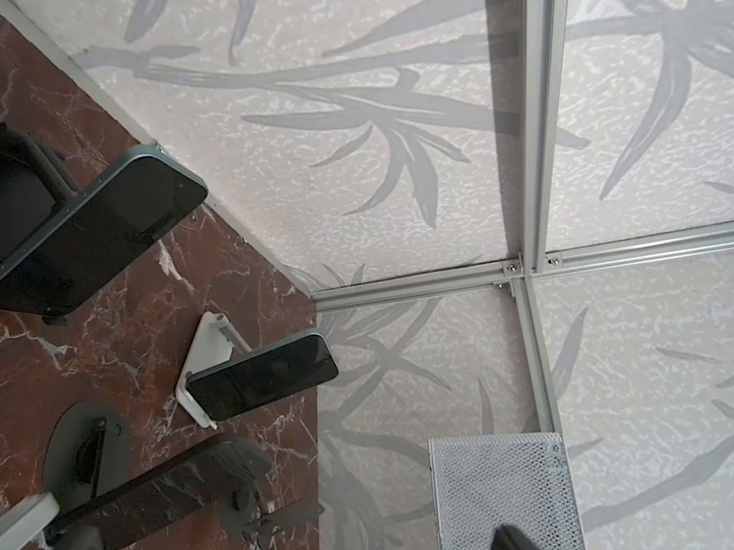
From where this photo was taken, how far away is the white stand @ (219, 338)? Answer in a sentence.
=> The white stand @ (219, 338) appears at a camera distance of 56.4 centimeters.
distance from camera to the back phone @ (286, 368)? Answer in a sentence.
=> The photo places the back phone @ (286, 368) at a depth of 48.1 centimeters.
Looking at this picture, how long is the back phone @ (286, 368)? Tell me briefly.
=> Physically, the back phone @ (286, 368) is about 14.4 centimeters in length.
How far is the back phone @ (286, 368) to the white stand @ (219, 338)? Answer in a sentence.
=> The direct distance between the back phone @ (286, 368) and the white stand @ (219, 338) works out to 11.6 centimeters.
